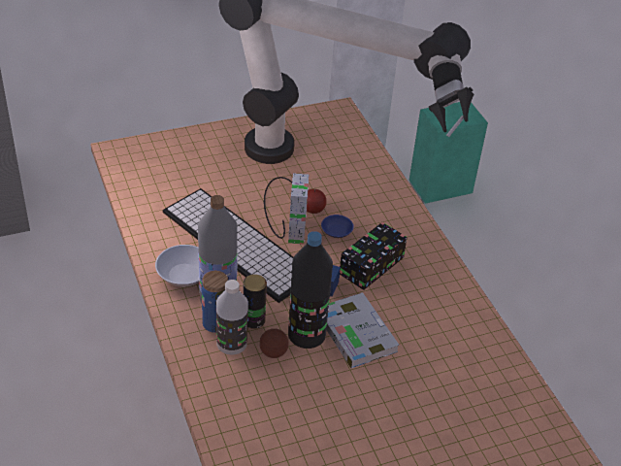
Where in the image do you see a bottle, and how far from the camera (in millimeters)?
[310,293], 2160 millimeters

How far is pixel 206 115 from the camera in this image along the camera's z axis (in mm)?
4316

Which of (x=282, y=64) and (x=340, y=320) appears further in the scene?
(x=282, y=64)

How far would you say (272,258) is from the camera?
2467 mm

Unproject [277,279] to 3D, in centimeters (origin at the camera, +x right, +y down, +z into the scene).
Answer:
(-8.1, 11.2, 241.7)

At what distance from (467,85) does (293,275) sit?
2.661 m

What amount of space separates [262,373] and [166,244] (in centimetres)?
47.7

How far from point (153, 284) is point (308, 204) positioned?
18.06 inches

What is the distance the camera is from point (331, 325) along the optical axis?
7.561 ft

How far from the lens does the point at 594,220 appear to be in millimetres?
3947

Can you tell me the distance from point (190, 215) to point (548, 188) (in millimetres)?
1984

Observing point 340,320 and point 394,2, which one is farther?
point 394,2

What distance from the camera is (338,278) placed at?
2.419 metres

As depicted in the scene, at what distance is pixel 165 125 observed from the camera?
424.5 cm

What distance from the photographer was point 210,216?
218.5 cm

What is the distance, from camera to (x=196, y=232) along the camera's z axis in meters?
2.526

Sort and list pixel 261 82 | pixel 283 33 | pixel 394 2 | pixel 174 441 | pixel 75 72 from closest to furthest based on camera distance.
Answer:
pixel 261 82
pixel 174 441
pixel 394 2
pixel 75 72
pixel 283 33

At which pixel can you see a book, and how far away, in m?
(359, 331), 2.296 m

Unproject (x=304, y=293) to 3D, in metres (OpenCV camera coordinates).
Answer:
(-0.014, 0.131, 2.163)
